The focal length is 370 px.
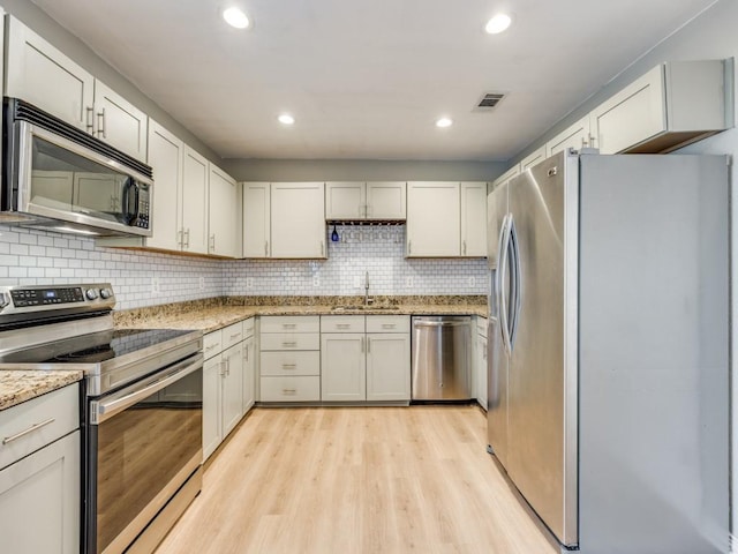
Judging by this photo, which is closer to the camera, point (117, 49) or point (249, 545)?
point (249, 545)

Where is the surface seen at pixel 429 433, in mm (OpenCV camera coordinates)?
(475, 1225, 2904)

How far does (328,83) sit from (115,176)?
138cm

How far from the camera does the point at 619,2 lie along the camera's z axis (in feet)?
5.59

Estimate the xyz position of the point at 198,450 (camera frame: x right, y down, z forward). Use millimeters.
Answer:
(-954, 973, 2078)

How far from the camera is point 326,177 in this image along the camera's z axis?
13.0ft

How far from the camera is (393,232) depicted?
13.3ft

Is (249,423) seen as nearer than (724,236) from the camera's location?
No

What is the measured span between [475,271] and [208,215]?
2747mm

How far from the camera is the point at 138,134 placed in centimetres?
211

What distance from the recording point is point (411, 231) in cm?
378

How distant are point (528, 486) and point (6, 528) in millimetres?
2048

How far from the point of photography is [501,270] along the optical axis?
2.16m

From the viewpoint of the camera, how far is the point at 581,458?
1.62m

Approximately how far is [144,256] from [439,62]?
2397mm

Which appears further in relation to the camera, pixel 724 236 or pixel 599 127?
pixel 599 127

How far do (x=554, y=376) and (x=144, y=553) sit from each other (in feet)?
6.32

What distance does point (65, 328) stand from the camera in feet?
5.86

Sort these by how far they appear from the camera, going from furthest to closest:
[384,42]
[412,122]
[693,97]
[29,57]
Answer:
[412,122] → [384,42] → [693,97] → [29,57]

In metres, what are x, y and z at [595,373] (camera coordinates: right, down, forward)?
(0.99, 0.42, 1.62)

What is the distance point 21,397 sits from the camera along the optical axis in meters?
1.01

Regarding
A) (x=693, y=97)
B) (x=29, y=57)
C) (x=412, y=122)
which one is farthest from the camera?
(x=412, y=122)

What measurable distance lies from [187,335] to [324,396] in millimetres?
1767
